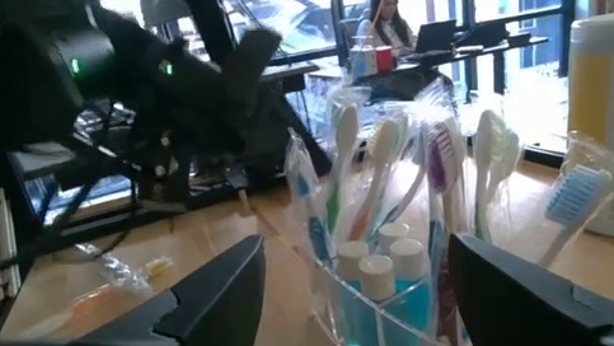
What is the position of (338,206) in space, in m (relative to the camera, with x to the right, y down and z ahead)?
(0.023, 0.024, 0.291)

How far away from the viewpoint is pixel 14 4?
20.4 cm

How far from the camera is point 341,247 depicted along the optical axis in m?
0.29

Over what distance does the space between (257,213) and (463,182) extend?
451 millimetres

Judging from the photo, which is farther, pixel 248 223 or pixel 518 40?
pixel 518 40

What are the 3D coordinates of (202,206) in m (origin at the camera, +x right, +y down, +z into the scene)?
(-0.165, 0.054, 0.663)

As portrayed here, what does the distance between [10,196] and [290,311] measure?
43.3cm

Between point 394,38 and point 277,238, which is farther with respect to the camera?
point 394,38

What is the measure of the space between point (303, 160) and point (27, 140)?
14.9 centimetres

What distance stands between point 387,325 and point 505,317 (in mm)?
182

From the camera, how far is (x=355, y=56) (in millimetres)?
2393

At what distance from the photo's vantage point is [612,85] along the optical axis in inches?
14.17

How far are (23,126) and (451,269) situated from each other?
8.68 inches

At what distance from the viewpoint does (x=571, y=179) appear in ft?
0.59

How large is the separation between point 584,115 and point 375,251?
27.7cm

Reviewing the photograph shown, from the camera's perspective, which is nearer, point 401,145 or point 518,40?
point 401,145

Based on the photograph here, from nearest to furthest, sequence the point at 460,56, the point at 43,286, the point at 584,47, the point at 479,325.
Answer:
the point at 479,325 → the point at 584,47 → the point at 43,286 → the point at 460,56

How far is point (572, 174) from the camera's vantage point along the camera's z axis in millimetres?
179

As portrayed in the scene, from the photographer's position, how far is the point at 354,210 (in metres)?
0.30

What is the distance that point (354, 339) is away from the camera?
0.29 meters

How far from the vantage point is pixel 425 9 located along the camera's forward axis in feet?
12.61

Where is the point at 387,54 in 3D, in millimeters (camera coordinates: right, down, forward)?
(466, -688, 2374)

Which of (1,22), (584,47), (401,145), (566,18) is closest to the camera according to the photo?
(1,22)
